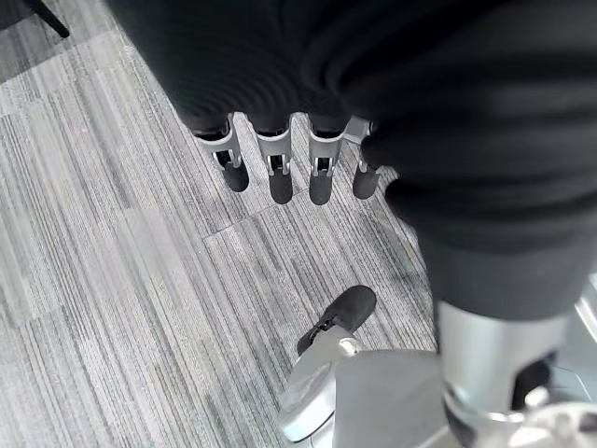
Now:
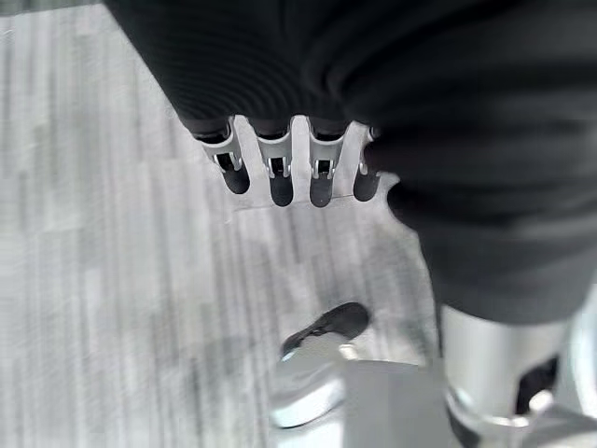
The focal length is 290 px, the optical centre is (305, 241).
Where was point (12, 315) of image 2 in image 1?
[28, 408]
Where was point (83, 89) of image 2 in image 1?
[23, 171]
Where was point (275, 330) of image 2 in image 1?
[277, 343]
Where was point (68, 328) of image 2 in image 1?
[82, 403]
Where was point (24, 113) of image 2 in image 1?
out of view
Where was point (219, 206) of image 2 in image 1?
[187, 241]
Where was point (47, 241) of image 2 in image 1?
[36, 328]
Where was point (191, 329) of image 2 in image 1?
[197, 367]
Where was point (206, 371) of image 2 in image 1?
[224, 403]
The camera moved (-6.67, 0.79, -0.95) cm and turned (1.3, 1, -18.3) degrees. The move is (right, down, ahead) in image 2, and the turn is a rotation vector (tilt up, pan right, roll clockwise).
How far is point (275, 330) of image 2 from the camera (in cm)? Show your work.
Same point in image 1: (277, 343)
Lens distortion: small
With the camera's turn undone = (277, 343) rotated by (-1.3, -1, 18.3) degrees = (240, 336)
Parallax in x = 240 - 275 = -35 px
Pixels from centre = 240 - 305 = -65 px
Depth = (focal length * move right - pixels from centre * move ahead) / parallax = (290 * (-6.67) - (-65) * (-0.95)) / (-35) = (-1934.3 - 61.75) / (-35) = -1996.05 / (-35) = 57.0 cm
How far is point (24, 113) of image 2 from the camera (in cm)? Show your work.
Same point in image 1: out of view, so can't triangulate
Estimated depth ~ 64.2 cm
